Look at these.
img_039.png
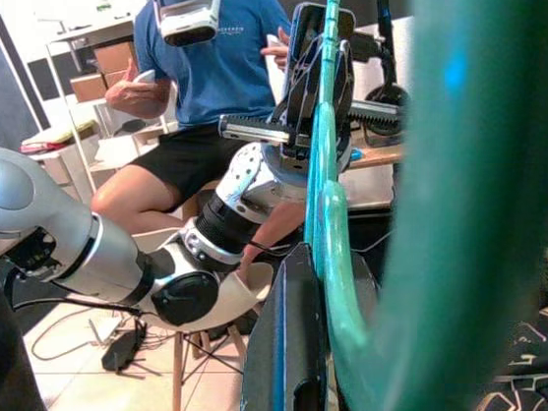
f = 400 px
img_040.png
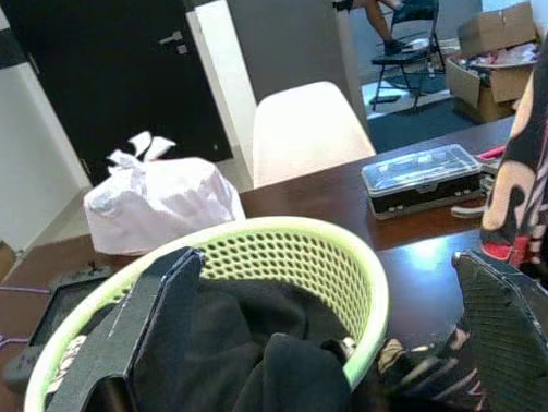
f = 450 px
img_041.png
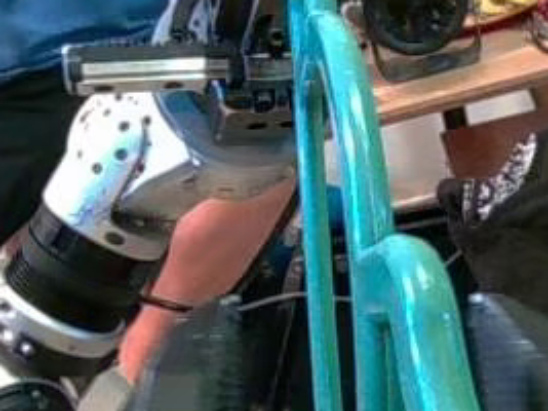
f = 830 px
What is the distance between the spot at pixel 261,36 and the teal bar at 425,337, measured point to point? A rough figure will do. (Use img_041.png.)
139 mm

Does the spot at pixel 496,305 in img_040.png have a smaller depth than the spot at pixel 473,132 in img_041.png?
yep

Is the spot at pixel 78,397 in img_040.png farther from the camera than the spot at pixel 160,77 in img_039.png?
nope

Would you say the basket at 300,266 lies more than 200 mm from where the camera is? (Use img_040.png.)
yep

